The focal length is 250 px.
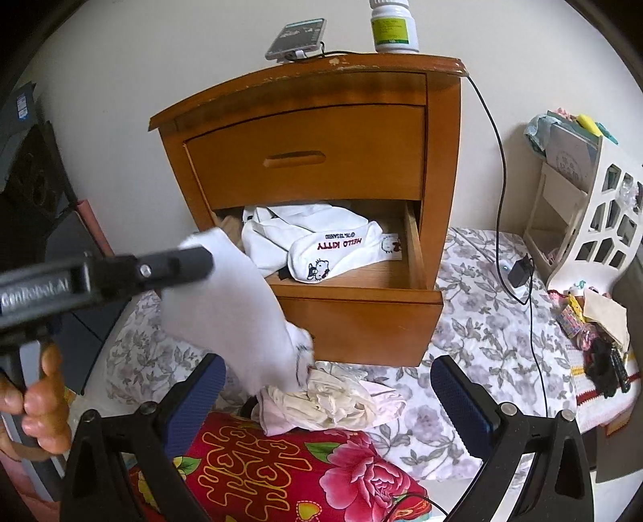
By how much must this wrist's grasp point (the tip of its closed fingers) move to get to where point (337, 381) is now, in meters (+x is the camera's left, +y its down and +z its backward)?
(-0.016, 0.112, -0.222)

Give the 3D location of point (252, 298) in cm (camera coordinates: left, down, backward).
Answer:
(4.4, 0.9, -14.4)

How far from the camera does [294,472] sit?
0.672 feet

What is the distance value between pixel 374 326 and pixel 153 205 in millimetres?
1156

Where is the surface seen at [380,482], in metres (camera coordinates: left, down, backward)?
(-0.064, 0.236, -0.215)

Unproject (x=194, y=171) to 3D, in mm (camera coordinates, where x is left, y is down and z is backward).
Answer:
(235, -199, -361)

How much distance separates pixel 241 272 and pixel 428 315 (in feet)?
0.60

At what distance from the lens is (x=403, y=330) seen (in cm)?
26.0

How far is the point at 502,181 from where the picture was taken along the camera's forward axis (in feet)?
1.90

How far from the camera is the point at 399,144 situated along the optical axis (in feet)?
0.95

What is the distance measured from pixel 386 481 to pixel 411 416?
173mm

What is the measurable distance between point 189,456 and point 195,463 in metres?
0.01

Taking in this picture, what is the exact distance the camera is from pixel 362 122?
0.906ft

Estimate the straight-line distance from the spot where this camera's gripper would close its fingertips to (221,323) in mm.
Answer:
63

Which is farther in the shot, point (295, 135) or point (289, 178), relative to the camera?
point (289, 178)

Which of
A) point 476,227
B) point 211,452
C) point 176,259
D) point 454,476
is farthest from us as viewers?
point 476,227

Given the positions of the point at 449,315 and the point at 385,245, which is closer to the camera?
the point at 385,245

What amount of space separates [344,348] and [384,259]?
172mm

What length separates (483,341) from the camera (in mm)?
443

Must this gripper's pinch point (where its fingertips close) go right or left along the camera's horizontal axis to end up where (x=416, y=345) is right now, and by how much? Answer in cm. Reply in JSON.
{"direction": "right", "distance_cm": 10.9}

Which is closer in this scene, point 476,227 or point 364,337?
point 364,337

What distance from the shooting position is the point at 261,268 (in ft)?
1.24

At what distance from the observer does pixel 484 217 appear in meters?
0.68

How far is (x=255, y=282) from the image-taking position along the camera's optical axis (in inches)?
5.72

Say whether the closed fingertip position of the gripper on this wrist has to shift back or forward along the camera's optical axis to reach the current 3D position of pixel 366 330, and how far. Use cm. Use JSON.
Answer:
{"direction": "forward", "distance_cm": 14.3}

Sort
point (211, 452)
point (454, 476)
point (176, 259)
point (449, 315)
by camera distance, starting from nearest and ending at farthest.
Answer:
point (176, 259) < point (211, 452) < point (454, 476) < point (449, 315)

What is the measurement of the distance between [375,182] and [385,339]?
22.4 cm
